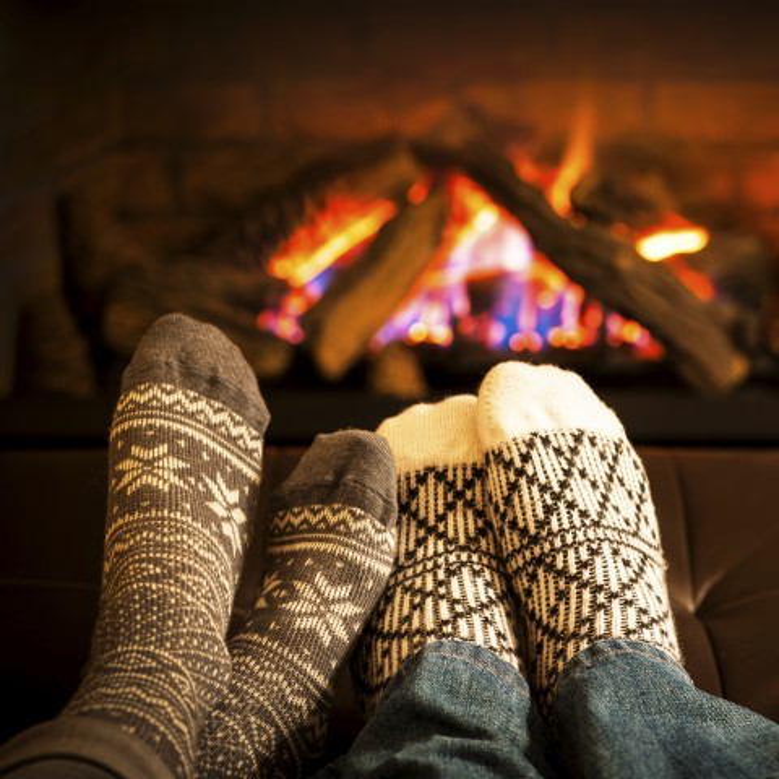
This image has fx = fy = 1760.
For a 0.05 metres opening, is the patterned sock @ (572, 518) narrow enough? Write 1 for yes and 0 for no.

0

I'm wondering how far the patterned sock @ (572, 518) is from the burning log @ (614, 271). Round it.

0.4 metres

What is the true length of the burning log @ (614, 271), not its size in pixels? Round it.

0.4 metres

